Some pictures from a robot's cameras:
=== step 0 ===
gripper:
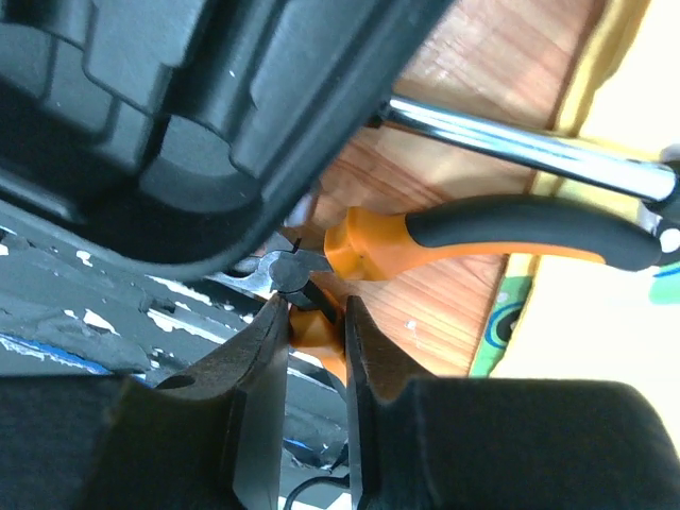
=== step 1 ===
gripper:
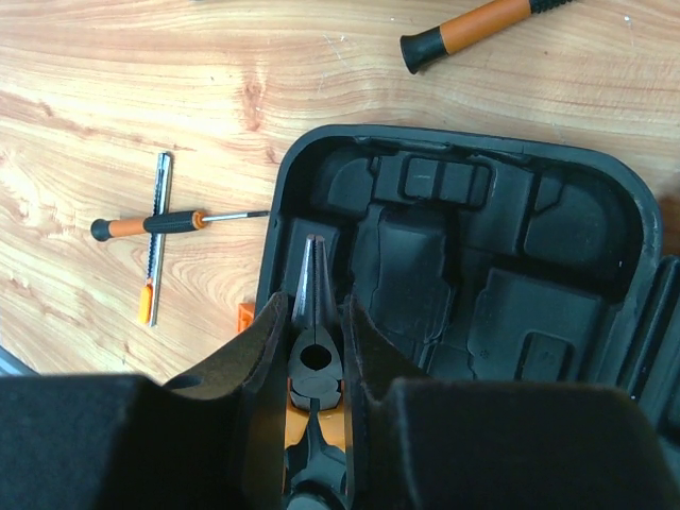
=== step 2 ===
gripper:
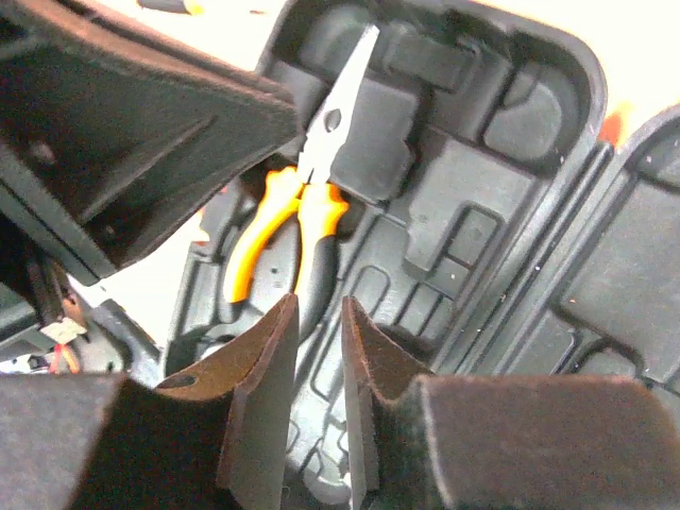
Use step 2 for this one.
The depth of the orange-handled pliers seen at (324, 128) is 0.191 m.
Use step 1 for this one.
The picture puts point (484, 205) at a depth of 0.168 m.
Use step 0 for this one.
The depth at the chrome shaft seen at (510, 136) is 0.103 m.
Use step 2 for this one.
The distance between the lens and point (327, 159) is 0.192 m.
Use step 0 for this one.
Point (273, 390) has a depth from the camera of 0.068 m.
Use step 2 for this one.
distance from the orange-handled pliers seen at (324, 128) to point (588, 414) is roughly 0.176 m
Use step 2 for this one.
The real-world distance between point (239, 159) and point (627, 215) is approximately 0.138 m.
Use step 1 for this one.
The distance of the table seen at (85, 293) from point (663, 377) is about 0.379 m.
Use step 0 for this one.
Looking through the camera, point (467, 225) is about 0.111 m away.
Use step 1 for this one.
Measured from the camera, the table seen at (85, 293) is 0.343 m away.
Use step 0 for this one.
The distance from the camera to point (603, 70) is 0.098 m.
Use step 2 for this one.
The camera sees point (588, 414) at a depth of 0.032 m.
